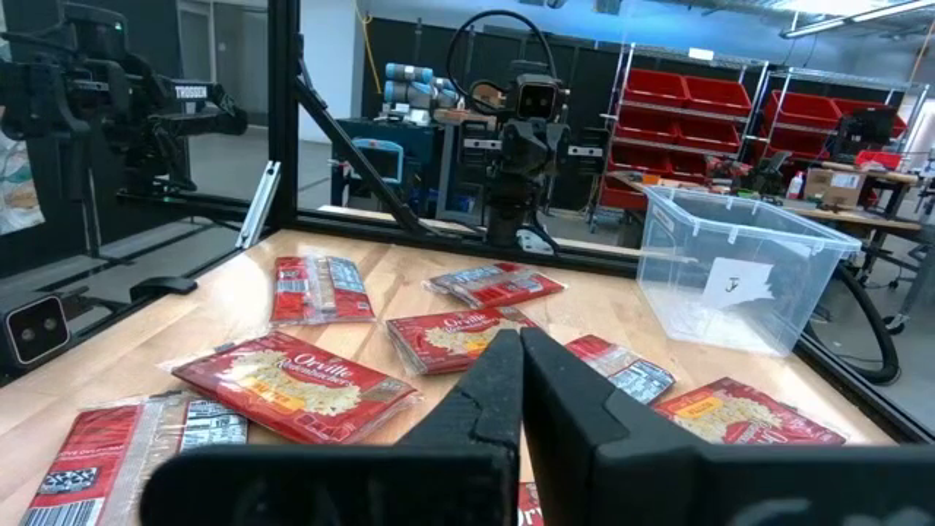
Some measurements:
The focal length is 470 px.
Question: Move the end effector until it points at the red popcorn bag at (300, 389) — how far in each direction, sideways and vertical? (in cm) Roughly is fine.
Answer: Needs 14 cm to the left and 16 cm down to point at the red popcorn bag at (300, 389).

Question: Would moving the gripper 10 cm in its pointing direction leave it still before the red popcorn bag at (300, 389)? True or false?
Answer: true

